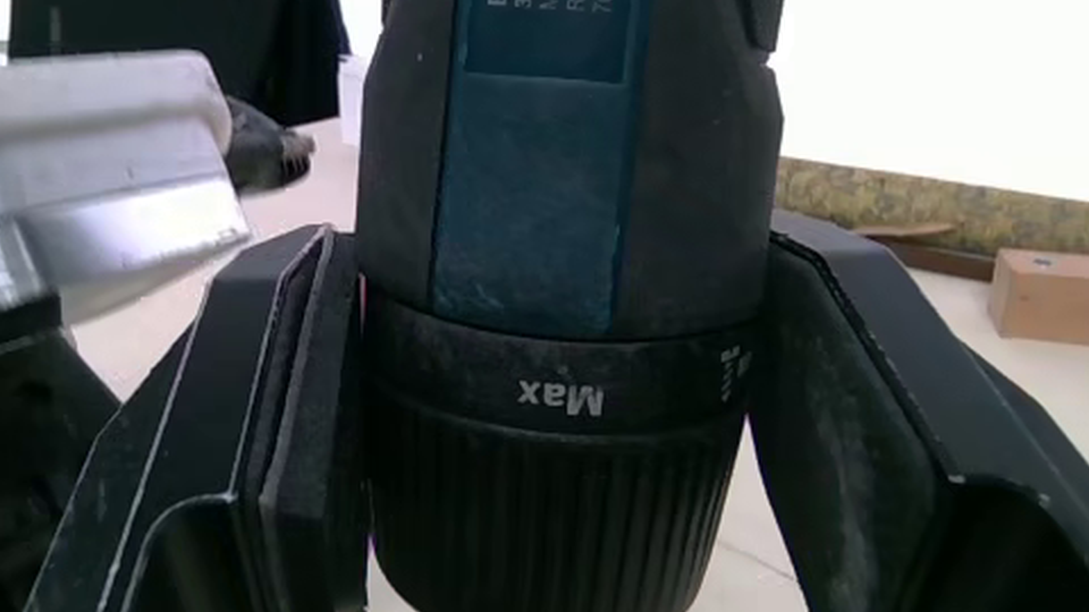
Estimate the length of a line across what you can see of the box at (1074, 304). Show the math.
Actual size ≈ 4.0 cm
Opposite edges: (1071, 343), (1078, 257)
Apparent size = √((1078 - 1071)² + (343 - 257)²) = 86 px
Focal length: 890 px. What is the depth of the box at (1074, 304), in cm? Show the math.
Distance = focal length · actual size / apparent size = 890 · 4.0 / 86 = 41.4 cm
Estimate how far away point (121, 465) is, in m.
0.061
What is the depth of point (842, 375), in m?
0.067
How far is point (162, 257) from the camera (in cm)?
8.9
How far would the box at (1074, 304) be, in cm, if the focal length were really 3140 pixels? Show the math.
Distance = focal length · actual size / apparent size = 3140 · 4.0 / 86 = 146.0 cm
